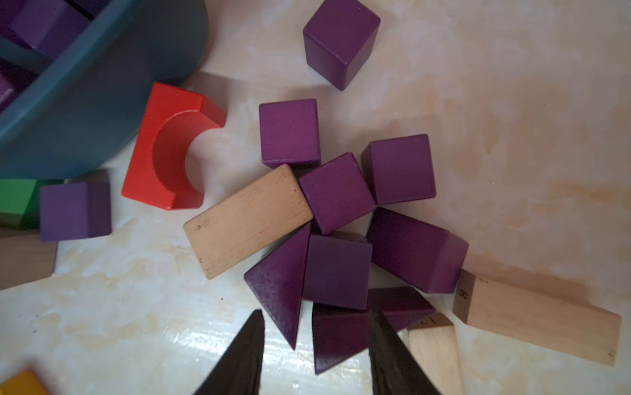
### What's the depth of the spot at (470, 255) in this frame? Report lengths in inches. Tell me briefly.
Relative to the camera, the spot at (470, 255) sits at a depth of 5.6in.

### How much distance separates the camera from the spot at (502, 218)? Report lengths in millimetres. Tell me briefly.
The depth of the spot at (502, 218) is 143mm.

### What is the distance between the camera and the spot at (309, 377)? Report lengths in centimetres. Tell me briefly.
The spot at (309, 377) sits 14.3cm from the camera.

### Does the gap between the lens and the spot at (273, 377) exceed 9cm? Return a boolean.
true

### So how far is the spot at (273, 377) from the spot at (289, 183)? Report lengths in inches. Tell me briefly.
The spot at (273, 377) and the spot at (289, 183) sit about 4.3in from each other.

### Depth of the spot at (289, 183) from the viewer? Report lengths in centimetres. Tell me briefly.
The camera sees the spot at (289, 183) at a depth of 11.6cm.

